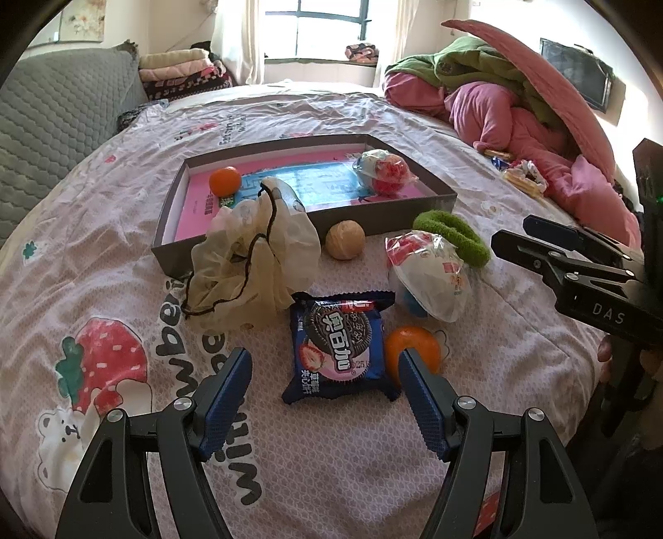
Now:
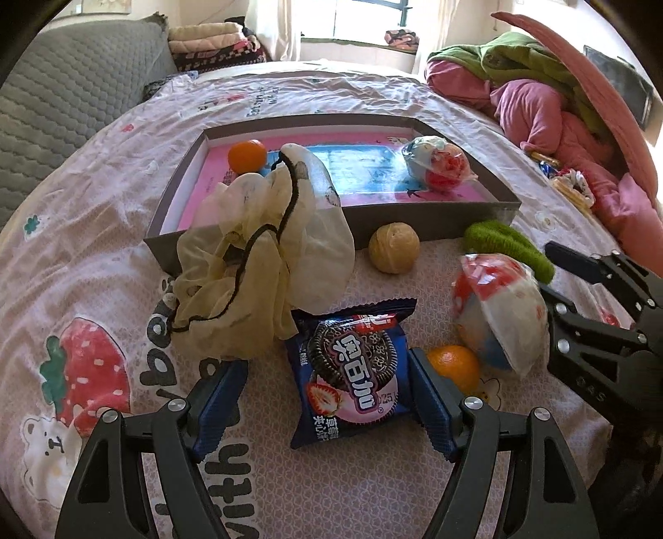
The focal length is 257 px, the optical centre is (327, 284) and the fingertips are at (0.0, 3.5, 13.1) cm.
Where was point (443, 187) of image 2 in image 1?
[388, 190]
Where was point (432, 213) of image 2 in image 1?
[377, 211]
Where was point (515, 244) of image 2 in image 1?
[451, 230]
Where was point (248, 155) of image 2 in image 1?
[227, 180]
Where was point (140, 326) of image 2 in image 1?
[151, 316]
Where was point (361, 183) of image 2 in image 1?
[319, 196]
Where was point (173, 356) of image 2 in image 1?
[181, 331]
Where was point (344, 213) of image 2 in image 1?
[310, 218]
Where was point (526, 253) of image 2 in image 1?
[463, 237]
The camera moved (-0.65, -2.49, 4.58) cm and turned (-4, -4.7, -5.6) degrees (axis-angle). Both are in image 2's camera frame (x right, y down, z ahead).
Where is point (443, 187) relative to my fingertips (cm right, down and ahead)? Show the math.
In image 1: (388, 190)
Lens distortion: too large to triangulate
Estimated depth ≈ 20.8 cm
Right of the camera ≈ 10.7 cm
Down from the camera ≈ -9.0 cm
From the fingertips = (right, down, depth) - fingertips = (10.7, -9.0, 20.8) - (0.0, 3.5, 13.1) = (10.7, -12.5, 7.7) cm
Between the fingers? no
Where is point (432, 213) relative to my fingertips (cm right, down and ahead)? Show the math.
In image 1: (377, 211)
Lens distortion: too large to triangulate
Estimated depth ≈ 16.2 cm
Right of the camera ≈ 7.2 cm
Down from the camera ≈ -4.9 cm
From the fingertips = (right, down, depth) - fingertips = (7.2, -4.9, 16.2) - (0.0, 3.5, 13.1) = (7.2, -8.4, 3.1) cm
Between the fingers? no
